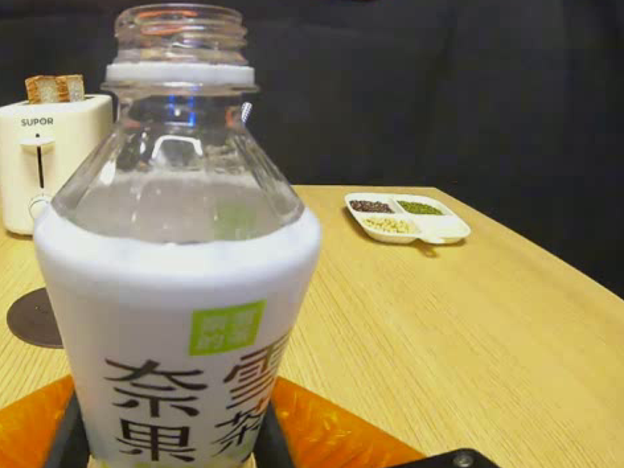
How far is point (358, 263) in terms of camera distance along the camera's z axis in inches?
16.75

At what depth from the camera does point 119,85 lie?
7.6 centimetres

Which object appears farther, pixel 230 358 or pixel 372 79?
pixel 372 79

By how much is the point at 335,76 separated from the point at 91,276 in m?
0.676

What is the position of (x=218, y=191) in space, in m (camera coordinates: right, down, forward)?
(-0.017, -0.009, 0.079)

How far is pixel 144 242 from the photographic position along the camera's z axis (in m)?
0.070

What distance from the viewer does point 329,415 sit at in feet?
0.403

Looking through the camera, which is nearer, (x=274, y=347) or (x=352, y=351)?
(x=274, y=347)

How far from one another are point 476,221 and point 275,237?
0.569 m

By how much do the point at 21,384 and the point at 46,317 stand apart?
0.267 feet

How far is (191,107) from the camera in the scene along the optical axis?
0.261 feet

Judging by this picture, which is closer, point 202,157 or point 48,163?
point 202,157

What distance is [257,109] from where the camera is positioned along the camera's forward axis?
2.171ft

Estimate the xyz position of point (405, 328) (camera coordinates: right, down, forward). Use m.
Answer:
(0.077, 0.084, 0.331)

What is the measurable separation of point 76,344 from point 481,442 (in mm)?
244

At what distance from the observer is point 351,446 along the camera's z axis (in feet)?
0.346

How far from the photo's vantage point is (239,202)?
0.265ft

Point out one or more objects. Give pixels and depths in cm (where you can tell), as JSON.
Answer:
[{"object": "white toaster", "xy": [42, 160], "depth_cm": 36.7}, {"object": "dark round coaster", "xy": [36, 319], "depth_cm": 26.8}, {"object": "white divided dish", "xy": [407, 217], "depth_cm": 54.3}, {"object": "uncapped clear bottle", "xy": [175, 332]}, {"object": "wooden table", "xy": [479, 345], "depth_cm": 31.6}]
